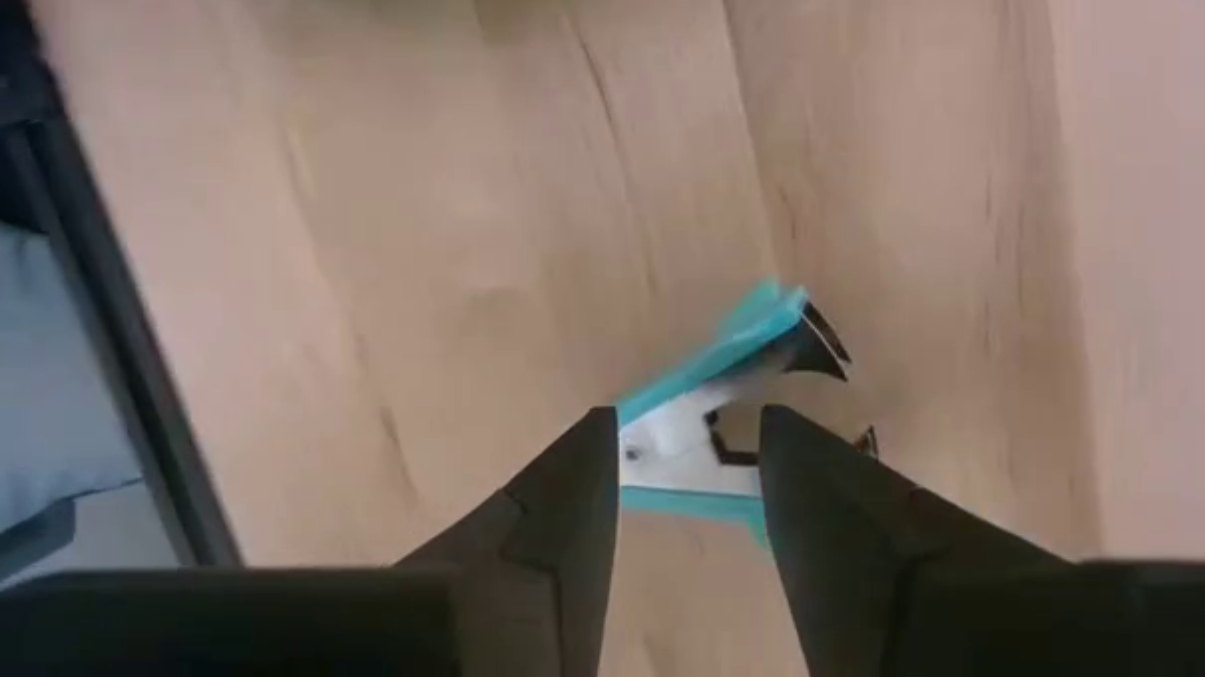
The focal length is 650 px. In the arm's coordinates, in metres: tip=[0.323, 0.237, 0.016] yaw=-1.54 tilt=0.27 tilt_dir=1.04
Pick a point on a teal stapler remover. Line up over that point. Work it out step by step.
Teal stapler remover: pixel (727, 399)
Where the gripper would land: (705, 405)
Error right in the picture ~ 0.004 m
Error up in the picture ~ 0.001 m
Picture right, in the arm's axes = (cos(yaw), sin(yaw)) = (cos(-1.54), sin(-1.54)) = (0.031, -1.000)
Picture up, in the arm's axes = (-sin(yaw), cos(yaw)) = (1.000, 0.031)
Move = error right * picture right + error up * picture up = 0.004 * (0.031, -1.000) + 0.001 * (1.000, 0.031) = (0.001, -0.004) m
New position = tip + move = (0.323, 0.237) + (0.001, -0.004) = (0.324, 0.233) m
Distance to move = sqrt(0.001**2 + (-0.004)**2) = 0.004 m
Already lined up (within 0.02 m)? 0.004 < 0.02, so yes
